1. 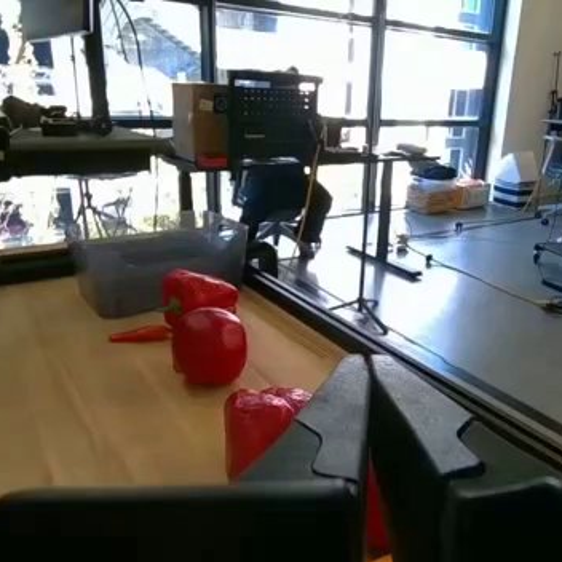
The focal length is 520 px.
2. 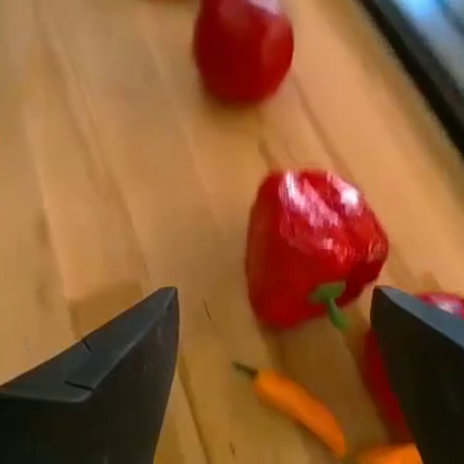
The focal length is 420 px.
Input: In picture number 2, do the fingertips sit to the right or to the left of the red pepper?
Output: left
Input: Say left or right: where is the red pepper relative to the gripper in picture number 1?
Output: left
